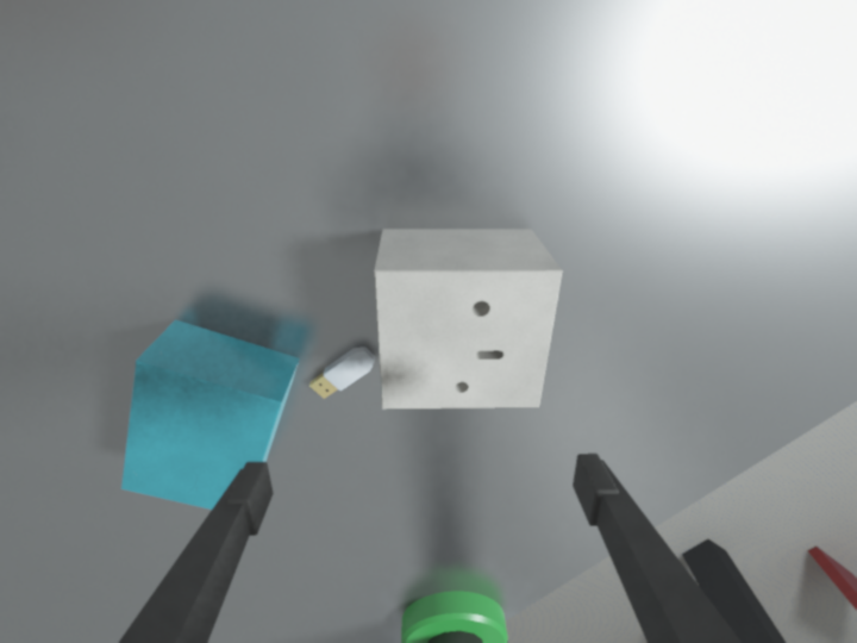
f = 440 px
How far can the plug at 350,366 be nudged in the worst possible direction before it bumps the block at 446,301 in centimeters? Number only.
0.9
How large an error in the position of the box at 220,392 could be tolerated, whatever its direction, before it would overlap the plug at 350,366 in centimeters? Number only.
1.0
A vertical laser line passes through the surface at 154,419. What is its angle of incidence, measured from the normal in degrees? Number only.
0
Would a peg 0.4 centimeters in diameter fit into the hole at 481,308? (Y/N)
Y
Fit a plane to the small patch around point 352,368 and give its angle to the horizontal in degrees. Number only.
0
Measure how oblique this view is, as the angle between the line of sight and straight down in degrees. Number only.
29
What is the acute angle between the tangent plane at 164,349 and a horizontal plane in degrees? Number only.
90
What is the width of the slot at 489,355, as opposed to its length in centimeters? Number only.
0.5
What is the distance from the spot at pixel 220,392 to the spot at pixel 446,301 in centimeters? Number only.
11.8
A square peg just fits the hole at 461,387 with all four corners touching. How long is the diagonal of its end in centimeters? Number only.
0.6
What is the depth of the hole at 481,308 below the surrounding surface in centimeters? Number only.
0.7
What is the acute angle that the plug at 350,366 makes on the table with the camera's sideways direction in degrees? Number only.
38
